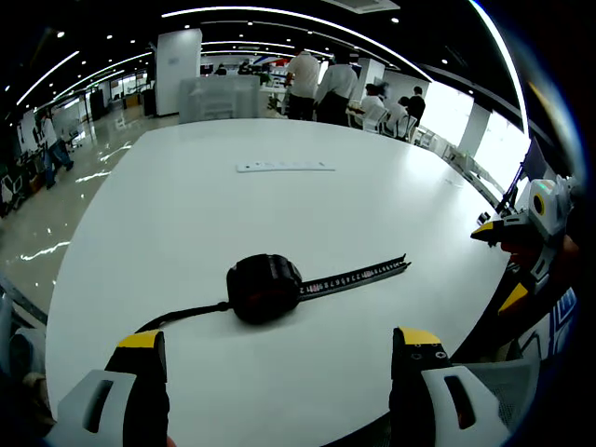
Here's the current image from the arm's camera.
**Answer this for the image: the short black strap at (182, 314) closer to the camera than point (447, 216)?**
yes

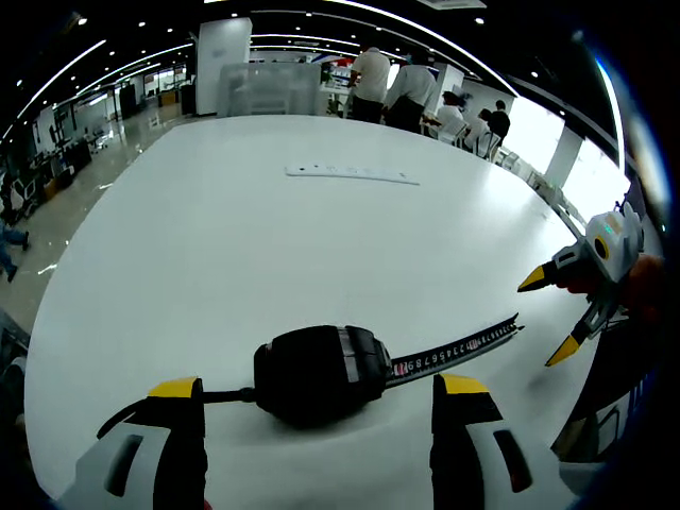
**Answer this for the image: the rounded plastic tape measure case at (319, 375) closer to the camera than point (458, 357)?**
yes

